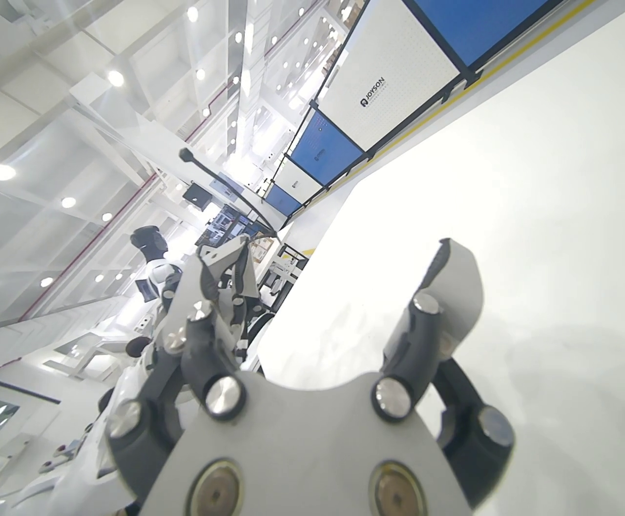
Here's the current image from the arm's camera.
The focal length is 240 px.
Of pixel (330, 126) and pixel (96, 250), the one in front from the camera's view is pixel (330, 126).
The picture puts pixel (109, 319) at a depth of 6.29 m.
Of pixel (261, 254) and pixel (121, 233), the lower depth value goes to pixel (261, 254).
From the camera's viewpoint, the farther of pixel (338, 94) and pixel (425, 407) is pixel (338, 94).
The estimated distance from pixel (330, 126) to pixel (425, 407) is 3.20 m.
